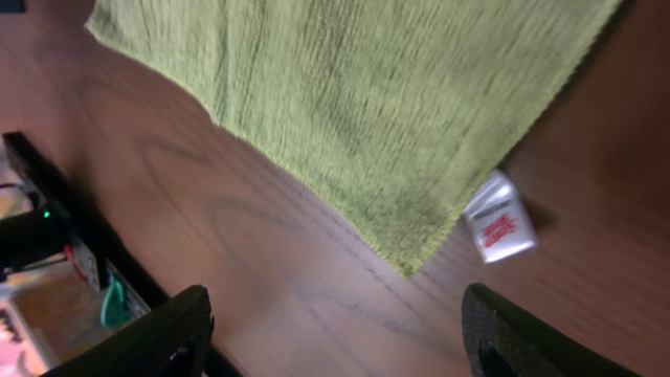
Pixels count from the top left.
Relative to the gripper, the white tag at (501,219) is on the right.
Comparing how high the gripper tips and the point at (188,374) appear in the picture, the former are higher.
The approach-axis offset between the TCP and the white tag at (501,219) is 4.1 centimetres.
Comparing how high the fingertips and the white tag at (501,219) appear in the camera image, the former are lower.
